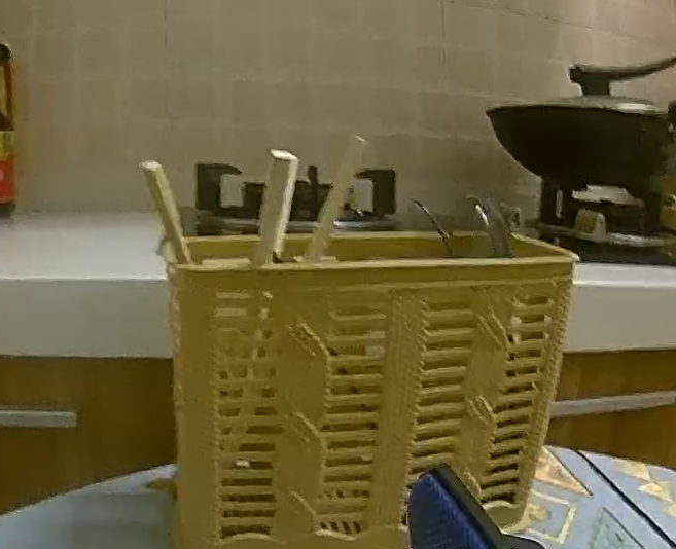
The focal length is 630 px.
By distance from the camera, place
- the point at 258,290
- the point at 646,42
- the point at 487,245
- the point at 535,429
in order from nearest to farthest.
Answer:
the point at 258,290 < the point at 535,429 < the point at 487,245 < the point at 646,42

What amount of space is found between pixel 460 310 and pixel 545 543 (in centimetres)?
14.0

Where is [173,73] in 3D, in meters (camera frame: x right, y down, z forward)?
(-0.234, -0.304, 0.893)

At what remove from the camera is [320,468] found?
26.1 cm

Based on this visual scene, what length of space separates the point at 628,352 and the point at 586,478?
5.49 inches

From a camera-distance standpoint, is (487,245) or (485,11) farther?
(485,11)

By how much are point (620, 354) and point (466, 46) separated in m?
0.69

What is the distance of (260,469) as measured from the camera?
256mm

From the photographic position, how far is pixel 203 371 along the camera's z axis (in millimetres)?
241

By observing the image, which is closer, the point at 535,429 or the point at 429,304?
the point at 429,304

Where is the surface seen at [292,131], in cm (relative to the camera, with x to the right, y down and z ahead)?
(-6.3, -21.8, 95.2)

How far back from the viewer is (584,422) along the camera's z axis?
0.47 metres

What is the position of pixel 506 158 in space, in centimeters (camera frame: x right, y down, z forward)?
(29.4, -19.3, 104.5)

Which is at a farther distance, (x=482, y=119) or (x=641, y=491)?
(x=482, y=119)

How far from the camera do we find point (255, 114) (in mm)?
934

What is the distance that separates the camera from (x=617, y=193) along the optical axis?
784mm

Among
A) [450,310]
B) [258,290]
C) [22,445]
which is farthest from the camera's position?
[22,445]

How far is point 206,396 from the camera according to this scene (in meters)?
0.24

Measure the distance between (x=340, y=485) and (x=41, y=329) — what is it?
0.673ft

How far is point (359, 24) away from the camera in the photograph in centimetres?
95.1

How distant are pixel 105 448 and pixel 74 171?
0.62 meters

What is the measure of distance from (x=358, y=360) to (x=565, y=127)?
0.57 metres

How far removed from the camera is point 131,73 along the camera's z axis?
877 mm
